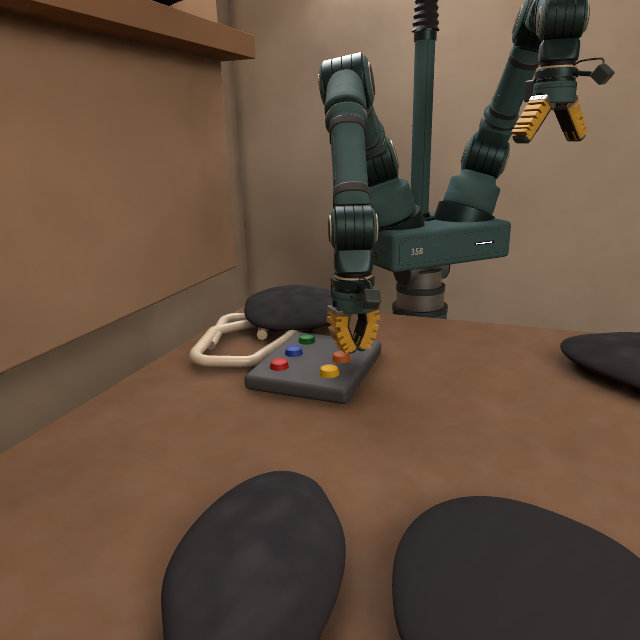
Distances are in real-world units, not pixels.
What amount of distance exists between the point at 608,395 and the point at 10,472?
0.865 metres

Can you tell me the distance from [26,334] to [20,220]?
212 millimetres

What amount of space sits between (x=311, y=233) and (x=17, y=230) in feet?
4.592

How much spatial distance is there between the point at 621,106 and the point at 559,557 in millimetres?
1732

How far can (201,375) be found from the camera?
0.943m

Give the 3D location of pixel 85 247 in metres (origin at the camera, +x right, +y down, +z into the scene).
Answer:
(-0.495, -0.153, 1.121)

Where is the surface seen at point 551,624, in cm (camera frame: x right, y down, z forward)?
(16.9, 22.3, 38.9)

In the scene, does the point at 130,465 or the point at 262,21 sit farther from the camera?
the point at 262,21

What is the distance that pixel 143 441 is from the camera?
2.429ft

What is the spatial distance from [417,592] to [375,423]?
0.350m

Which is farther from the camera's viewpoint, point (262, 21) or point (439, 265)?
point (262, 21)

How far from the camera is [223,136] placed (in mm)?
1579

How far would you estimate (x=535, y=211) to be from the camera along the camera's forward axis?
1.916 meters

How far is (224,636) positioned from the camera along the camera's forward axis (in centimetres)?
38.3

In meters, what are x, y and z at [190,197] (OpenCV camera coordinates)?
(-0.354, -0.335, 1.453)

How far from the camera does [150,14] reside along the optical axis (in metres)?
1.095

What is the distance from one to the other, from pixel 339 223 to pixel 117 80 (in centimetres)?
70.2

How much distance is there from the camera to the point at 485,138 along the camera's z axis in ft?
4.663

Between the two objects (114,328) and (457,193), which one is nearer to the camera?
(457,193)

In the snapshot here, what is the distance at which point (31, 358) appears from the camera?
1021 millimetres

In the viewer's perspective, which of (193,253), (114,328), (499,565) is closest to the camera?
(499,565)

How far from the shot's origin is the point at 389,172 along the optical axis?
4.316ft

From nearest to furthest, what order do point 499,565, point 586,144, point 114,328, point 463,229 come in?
point 499,565 < point 463,229 < point 114,328 < point 586,144
